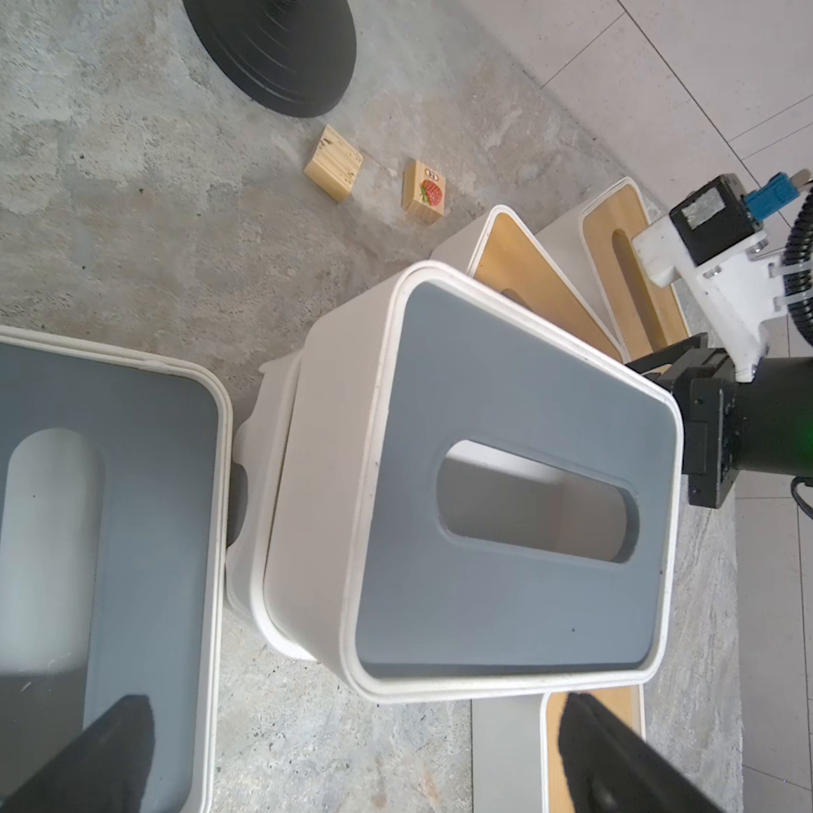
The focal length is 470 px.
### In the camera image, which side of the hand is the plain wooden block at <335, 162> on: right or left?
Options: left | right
left

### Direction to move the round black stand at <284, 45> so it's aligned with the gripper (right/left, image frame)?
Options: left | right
right

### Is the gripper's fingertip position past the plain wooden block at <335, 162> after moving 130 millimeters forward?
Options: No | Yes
No

